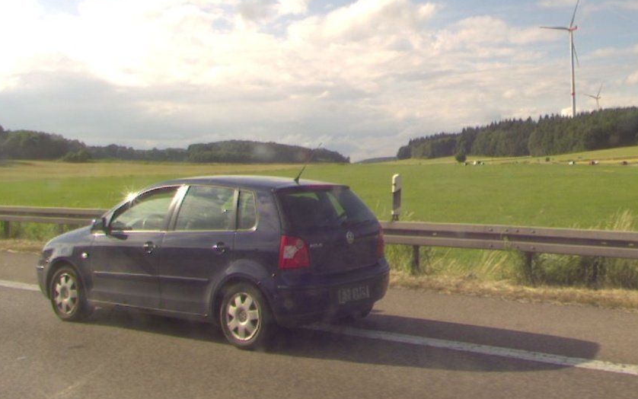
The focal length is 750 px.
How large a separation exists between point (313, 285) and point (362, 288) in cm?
55

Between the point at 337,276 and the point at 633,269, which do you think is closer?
the point at 337,276

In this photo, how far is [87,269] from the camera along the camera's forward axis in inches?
308

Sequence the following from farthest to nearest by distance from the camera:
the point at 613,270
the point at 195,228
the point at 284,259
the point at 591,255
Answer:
1. the point at 613,270
2. the point at 591,255
3. the point at 195,228
4. the point at 284,259

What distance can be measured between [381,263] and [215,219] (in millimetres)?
1617

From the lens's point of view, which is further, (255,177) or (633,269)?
(633,269)

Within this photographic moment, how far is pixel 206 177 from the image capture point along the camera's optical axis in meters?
7.44

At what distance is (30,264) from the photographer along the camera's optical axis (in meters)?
12.9

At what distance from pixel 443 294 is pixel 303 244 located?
3352 millimetres

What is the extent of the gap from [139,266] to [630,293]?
5.26m

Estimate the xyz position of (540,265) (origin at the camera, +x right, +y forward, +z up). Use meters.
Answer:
(2.81, 9.21, -0.81)

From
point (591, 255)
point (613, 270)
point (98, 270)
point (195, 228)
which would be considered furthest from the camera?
point (613, 270)

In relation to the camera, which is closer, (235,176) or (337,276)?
(337,276)

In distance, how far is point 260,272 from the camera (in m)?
6.35

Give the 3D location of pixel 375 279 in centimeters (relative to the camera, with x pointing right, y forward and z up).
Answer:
(52, 672, -69)

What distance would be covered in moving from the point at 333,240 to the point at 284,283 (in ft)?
1.75

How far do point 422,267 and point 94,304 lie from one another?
430cm

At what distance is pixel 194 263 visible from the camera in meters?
6.85

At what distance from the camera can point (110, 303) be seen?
7705 millimetres

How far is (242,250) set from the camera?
21.4 ft

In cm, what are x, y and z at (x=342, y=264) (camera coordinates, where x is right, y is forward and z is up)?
(22, 653, -54)

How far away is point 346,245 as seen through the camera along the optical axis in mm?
6560

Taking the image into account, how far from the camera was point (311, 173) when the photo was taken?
705 centimetres
